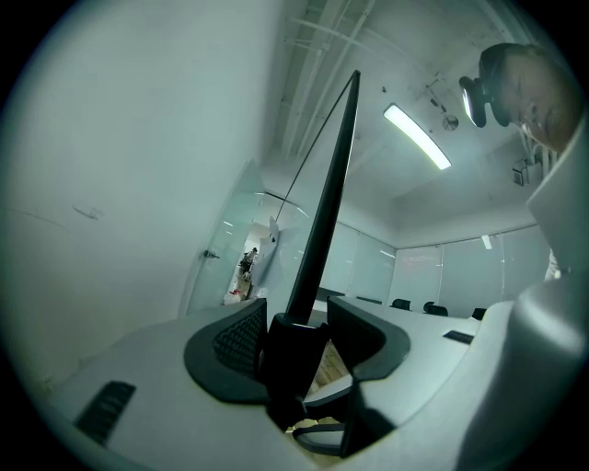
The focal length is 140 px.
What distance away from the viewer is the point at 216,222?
1443 mm

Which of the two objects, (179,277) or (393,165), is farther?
(393,165)

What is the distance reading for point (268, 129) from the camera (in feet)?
6.115

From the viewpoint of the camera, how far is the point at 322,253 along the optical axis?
107 mm

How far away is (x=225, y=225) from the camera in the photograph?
1.638 m

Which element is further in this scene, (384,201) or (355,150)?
(384,201)

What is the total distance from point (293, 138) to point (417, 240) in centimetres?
328.2

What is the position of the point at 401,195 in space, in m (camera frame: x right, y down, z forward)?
(2.562, -0.917, 2.853)

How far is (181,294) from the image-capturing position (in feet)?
3.623

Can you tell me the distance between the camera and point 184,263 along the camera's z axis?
106.1 centimetres

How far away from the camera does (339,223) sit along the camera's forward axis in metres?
2.762

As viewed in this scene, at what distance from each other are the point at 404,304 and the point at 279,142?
3682mm

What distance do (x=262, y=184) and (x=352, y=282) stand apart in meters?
2.557

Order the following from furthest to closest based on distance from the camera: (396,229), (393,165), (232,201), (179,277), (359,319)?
(396,229)
(393,165)
(232,201)
(179,277)
(359,319)

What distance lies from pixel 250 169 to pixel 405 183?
10.139ft

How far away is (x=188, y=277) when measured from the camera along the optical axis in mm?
1167

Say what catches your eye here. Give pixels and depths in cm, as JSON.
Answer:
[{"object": "black bar", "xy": [327, 212], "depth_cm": 11.0}]

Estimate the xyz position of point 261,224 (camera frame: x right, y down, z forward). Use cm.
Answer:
(-62.9, -14.9, 248.4)
